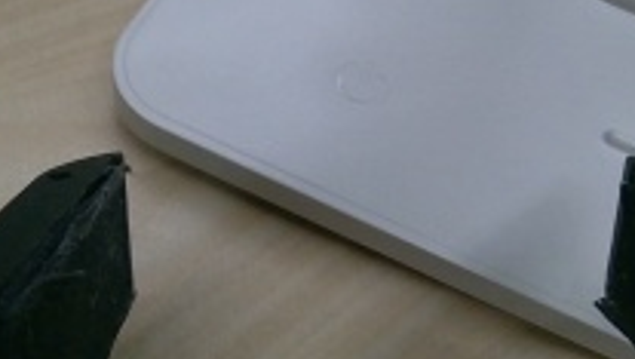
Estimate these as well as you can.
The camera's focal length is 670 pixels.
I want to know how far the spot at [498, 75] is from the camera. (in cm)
The depth is 12.4 centimetres.
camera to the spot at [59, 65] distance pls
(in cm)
Somewhere near 13.0 centimetres.
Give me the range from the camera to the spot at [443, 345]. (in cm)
Maybe 11.6 centimetres.
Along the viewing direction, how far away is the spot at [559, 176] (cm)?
That's 11.4 centimetres.
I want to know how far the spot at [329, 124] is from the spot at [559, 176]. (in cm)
That's roughly 4.1 centimetres.
